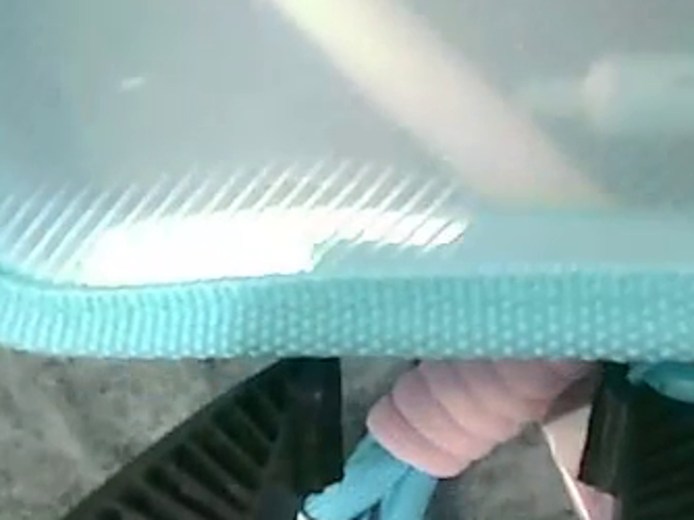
The estimated depth of the white stick @ (397,61) from the camera is 4.8 inches.
The distance from the camera to the spot at (246,107) is 5.0 inches.
The z-distance from the camera to the spot at (672,154) is 4.7 inches.
The z-distance from the camera to the spot at (82,317) is 4.9 inches.
From the viewpoint of this photo, the spot at (298,379) is 4.7 inches away.
A straight line from the spot at (298,379) to the white stick @ (397,61) would be 1.7 inches long.
In this image, the depth of the spot at (449,410) is roughly 5.2 inches.
The Euclidean distance from the spot at (514,464) to the spot at (449,410) measures 0.6 inches.
